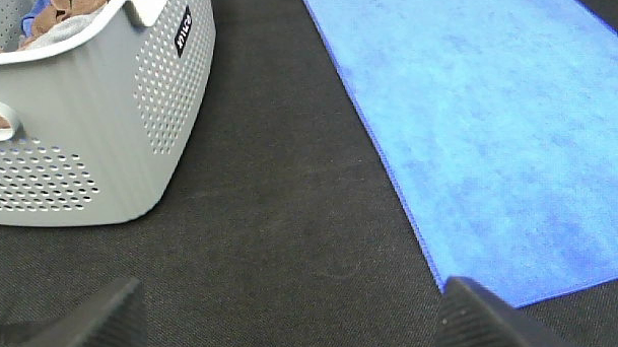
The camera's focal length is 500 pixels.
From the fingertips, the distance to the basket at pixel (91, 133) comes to 289 millimeters.
